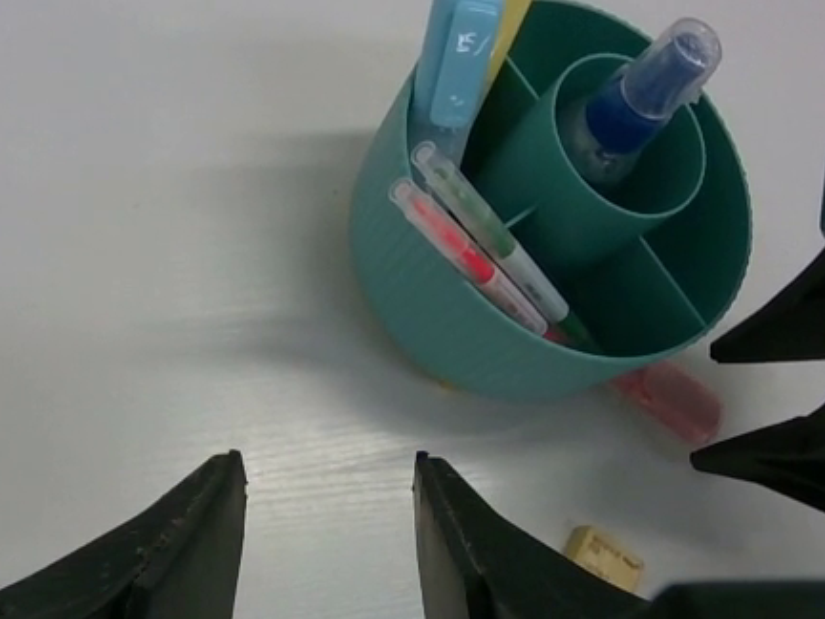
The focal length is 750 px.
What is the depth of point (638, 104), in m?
0.230
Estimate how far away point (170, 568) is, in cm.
9.5
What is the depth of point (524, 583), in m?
0.082
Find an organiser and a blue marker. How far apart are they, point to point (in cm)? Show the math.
Organiser: pixel (648, 262), depth ≈ 27.6 cm
Blue marker: pixel (465, 10), depth ≈ 23.7 cm
Difference across the image ≈ 10.4 cm
Depth difference = 27.6 - 23.7 = 3.9 cm
Straight-line distance = √(difference across the image² + depth difference²) = √(10.4² + 3.9²) = 11.1 cm
